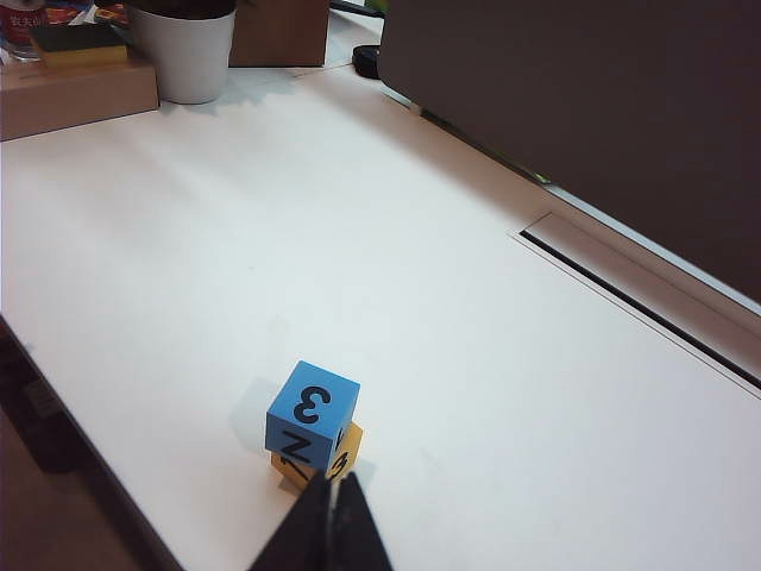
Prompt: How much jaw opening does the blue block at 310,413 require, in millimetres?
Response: 53 millimetres.

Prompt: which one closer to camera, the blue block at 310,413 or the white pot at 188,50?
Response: The blue block.

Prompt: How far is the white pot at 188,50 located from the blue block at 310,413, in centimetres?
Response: 62.2 centimetres.

